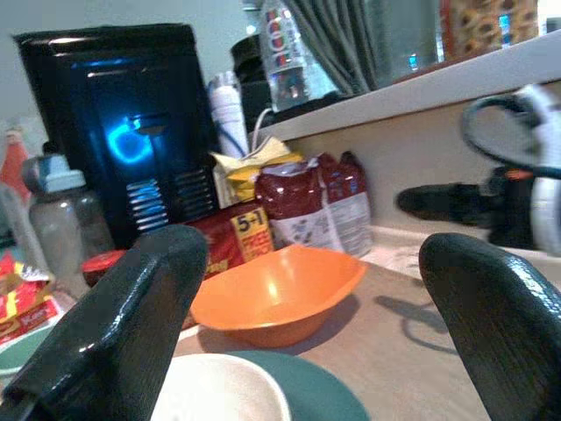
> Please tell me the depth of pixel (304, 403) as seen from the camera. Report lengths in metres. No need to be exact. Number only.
0.25
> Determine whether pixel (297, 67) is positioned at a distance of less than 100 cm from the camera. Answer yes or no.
Yes.
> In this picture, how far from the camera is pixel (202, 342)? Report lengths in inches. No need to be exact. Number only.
16
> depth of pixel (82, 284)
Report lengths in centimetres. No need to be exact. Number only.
49
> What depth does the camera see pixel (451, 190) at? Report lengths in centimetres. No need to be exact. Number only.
26
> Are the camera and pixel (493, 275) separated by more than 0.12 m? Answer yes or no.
No.
